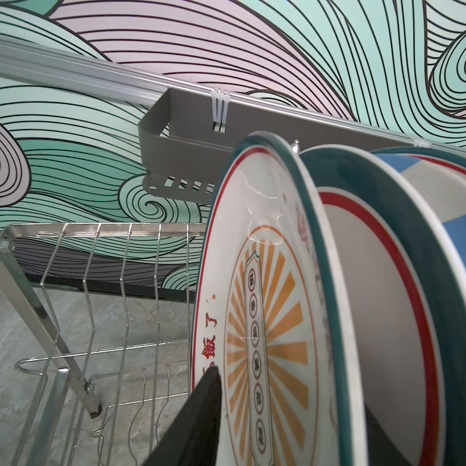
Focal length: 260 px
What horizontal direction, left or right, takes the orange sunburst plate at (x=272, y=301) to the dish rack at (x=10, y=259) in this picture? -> Left
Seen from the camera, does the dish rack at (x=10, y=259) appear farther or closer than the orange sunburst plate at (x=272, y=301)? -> Farther
